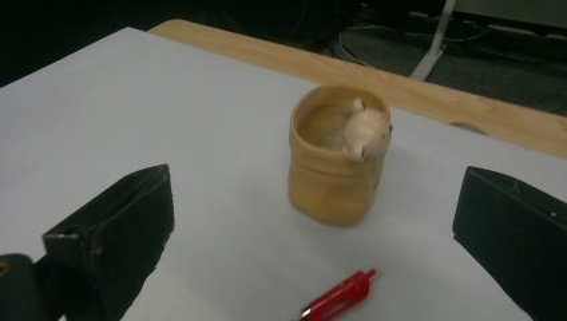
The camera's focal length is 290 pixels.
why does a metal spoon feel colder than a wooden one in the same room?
metal conducts heat away from your hand faster than wood does.
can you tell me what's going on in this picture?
a tan, yellowish cup with a small animal figure on its rim is standing on a white surface. a red pen lies in front of it, and dark gripper fingers show at both sides. there's a wooden edge behind, with a darker area and a cable beyond it.
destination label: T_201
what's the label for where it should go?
it's T_201
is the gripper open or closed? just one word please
open
Camera-to-spot at pixel (x=272, y=15) range? Use cm. Round it.
around 161 cm
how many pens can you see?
there's one pen.
Which of the pen at (x=337, y=296) or the spot at pixel (x=329, y=111) is the shorter distance from the camera?
the pen at (x=337, y=296)
